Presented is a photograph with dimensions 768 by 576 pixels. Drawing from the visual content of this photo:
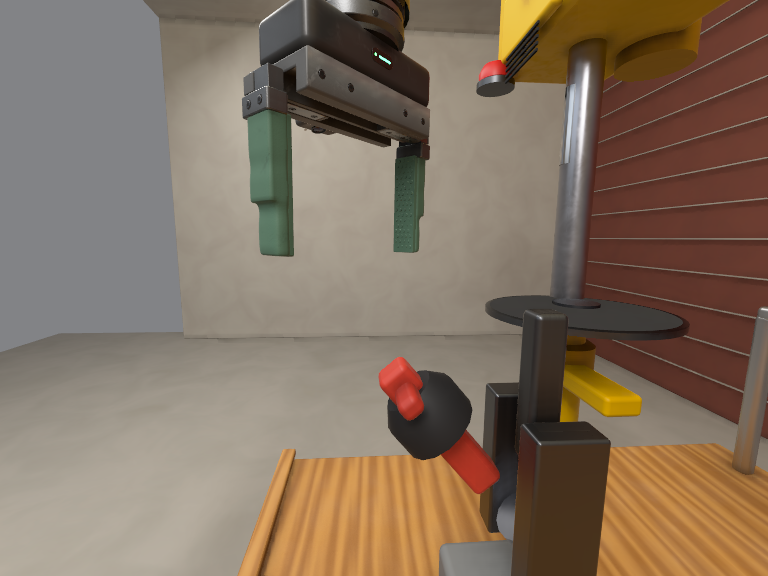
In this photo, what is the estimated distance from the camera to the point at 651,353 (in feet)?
8.803

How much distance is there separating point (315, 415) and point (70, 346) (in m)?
3.016

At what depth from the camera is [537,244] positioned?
386.3cm

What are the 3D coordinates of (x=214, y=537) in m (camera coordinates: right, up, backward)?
(-0.624, -0.918, -1.274)

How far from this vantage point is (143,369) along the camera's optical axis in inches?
113.27

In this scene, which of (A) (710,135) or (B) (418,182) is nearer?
(B) (418,182)

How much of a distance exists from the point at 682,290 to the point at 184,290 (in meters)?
4.379

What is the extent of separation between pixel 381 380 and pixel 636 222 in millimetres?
3355

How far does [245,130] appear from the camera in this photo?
11.421 feet

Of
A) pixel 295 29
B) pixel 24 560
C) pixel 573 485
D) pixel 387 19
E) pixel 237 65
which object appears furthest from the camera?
pixel 237 65

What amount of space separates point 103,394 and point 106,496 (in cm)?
123.5

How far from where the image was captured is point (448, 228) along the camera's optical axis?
12.360 feet

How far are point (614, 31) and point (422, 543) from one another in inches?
45.34

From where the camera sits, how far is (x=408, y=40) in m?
3.469

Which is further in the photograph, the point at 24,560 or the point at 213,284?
the point at 213,284

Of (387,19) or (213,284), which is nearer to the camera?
(387,19)

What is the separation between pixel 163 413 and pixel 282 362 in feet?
3.363

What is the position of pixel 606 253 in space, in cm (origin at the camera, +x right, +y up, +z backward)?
(203.6, 31.6, -316.8)

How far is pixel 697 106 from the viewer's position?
2.312 metres

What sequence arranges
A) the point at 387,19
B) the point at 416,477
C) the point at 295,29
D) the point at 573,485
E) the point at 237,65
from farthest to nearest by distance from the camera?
the point at 237,65 → the point at 416,477 → the point at 573,485 → the point at 387,19 → the point at 295,29

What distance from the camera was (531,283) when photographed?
3.923m

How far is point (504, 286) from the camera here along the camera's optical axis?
12.814 ft

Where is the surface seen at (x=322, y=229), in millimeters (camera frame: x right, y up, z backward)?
(-653, 621, -3674)
